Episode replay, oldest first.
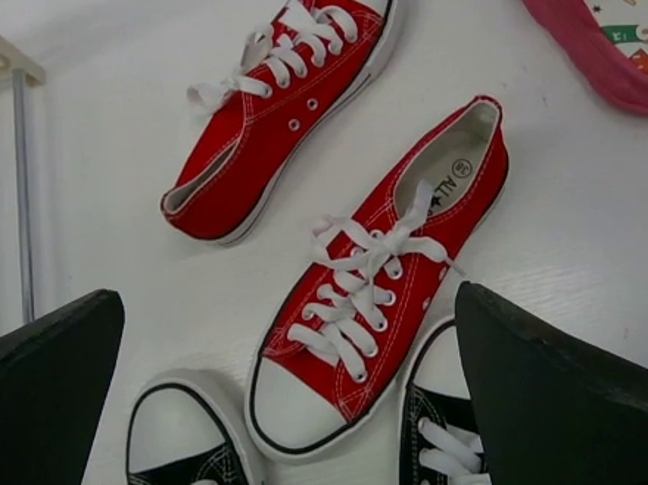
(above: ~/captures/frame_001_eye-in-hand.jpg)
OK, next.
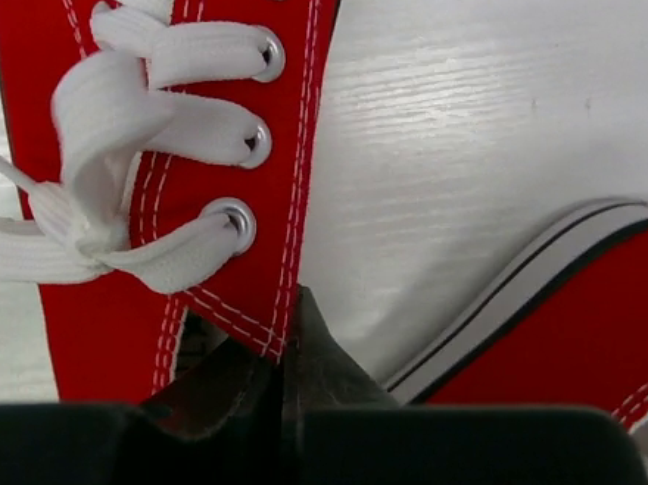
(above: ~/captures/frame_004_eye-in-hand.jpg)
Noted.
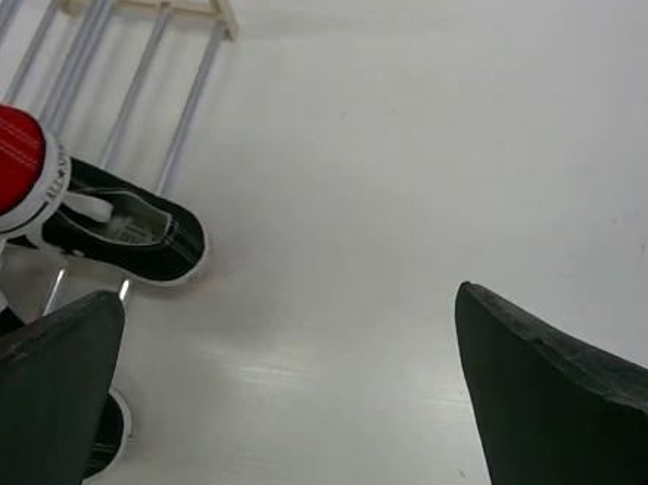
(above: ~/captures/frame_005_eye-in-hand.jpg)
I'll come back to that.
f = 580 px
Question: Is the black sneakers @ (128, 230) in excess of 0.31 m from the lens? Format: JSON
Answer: {"estimate": true}

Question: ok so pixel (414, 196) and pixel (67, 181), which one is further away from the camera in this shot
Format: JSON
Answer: {"estimate": "pixel (414, 196)"}

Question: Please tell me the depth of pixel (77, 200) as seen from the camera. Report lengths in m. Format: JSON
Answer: {"estimate_m": 0.387}

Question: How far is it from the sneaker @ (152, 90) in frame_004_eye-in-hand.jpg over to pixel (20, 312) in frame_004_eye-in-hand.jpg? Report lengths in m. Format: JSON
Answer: {"estimate_m": 0.102}

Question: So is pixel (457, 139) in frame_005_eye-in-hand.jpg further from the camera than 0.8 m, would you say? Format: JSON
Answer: {"estimate": false}

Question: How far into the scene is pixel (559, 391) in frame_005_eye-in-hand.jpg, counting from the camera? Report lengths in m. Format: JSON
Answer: {"estimate_m": 0.092}

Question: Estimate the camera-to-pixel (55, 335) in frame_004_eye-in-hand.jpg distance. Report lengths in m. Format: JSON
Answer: {"estimate_m": 0.132}

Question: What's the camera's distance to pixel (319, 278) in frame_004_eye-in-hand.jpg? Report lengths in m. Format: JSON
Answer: {"estimate_m": 0.171}

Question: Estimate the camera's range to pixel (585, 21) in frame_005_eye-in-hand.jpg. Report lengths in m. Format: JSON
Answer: {"estimate_m": 0.524}

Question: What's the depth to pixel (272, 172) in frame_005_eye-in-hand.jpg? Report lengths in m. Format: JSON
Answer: {"estimate_m": 0.502}

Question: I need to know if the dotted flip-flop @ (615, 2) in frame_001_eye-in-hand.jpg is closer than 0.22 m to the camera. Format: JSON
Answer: {"estimate": false}

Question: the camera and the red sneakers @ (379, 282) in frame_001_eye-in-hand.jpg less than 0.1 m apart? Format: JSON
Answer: {"estimate": false}

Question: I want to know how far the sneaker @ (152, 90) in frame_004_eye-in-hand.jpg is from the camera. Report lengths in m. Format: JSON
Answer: {"estimate_m": 0.099}

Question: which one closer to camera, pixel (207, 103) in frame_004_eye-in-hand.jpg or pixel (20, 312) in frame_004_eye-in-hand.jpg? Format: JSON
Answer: {"estimate": "pixel (207, 103) in frame_004_eye-in-hand.jpg"}

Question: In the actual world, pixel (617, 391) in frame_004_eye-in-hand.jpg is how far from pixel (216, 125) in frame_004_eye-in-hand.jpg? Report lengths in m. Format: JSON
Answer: {"estimate_m": 0.100}

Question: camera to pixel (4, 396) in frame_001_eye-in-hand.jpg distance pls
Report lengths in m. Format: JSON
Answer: {"estimate_m": 0.092}

